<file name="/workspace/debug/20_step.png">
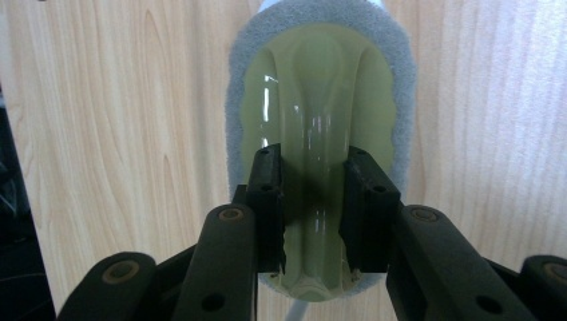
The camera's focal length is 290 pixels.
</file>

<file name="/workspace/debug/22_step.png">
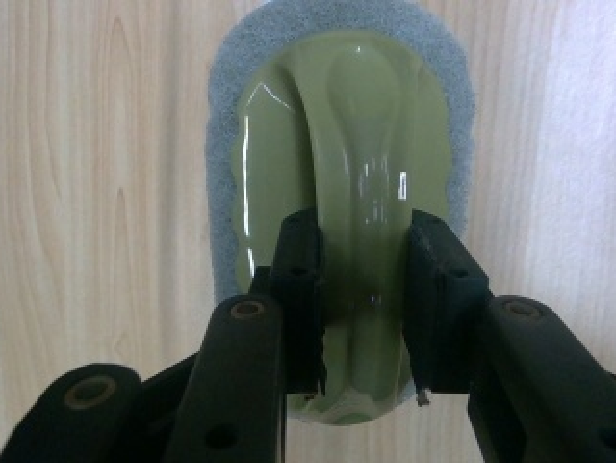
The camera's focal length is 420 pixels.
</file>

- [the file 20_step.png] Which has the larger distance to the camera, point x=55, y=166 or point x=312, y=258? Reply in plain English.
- Point x=55, y=166, it's more distant.
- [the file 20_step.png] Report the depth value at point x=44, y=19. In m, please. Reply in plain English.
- Around 0.228 m.
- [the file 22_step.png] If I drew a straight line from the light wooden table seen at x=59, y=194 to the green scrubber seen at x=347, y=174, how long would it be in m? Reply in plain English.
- roughly 0.245 m
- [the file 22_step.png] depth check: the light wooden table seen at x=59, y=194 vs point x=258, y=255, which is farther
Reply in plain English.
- The farther one is the light wooden table seen at x=59, y=194.
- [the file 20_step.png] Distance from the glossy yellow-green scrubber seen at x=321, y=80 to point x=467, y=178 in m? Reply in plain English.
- Just about 0.103 m.
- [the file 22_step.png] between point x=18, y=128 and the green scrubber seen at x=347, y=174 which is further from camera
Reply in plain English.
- I think point x=18, y=128.
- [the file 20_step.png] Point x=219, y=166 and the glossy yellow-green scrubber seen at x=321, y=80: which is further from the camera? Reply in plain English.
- Point x=219, y=166 is the more distant one.
